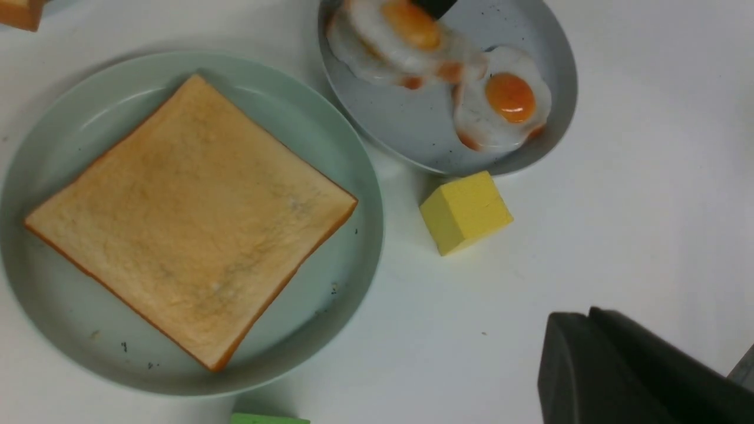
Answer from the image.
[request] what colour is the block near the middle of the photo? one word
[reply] Yellow
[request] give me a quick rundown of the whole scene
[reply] A pale green plate with a square slice of bread sits on a white surface at the left. A grey round dish at the top holds fried eggs, with a yellow block just below it. There is also part of a green object at the bottom edge, a brown item in the top left corner and a dark gripper part at the lower right.
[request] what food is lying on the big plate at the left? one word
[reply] Bread
[request] Tell me the width of the yellow block at x=465, y=211 in the real world. Report lengths in mm.
[reply] 47
